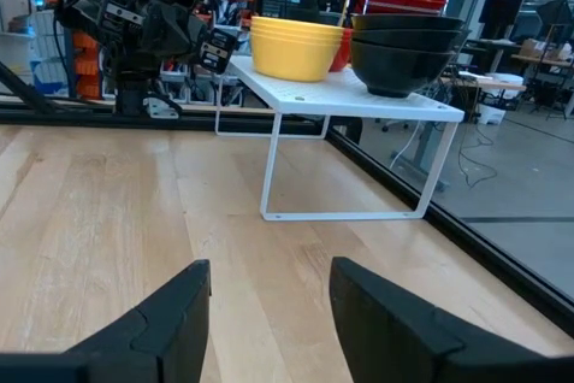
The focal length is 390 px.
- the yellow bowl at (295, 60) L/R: Right
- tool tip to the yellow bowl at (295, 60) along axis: 16 inches
